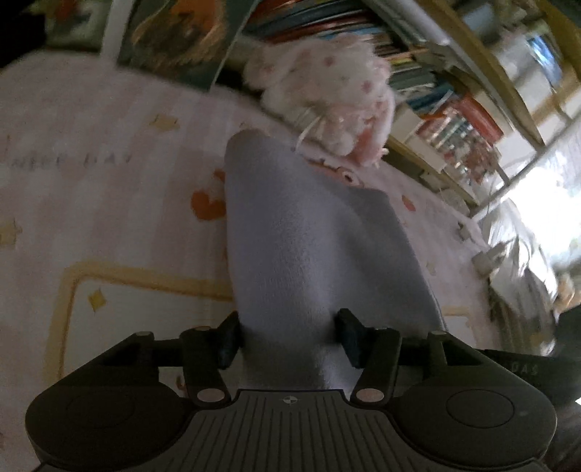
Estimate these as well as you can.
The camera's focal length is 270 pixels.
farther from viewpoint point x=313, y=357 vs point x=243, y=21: point x=243, y=21
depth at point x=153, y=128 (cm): 24.2
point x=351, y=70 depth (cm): 30.2
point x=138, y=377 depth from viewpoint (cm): 6.2
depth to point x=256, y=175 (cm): 17.6
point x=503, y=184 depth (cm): 56.9
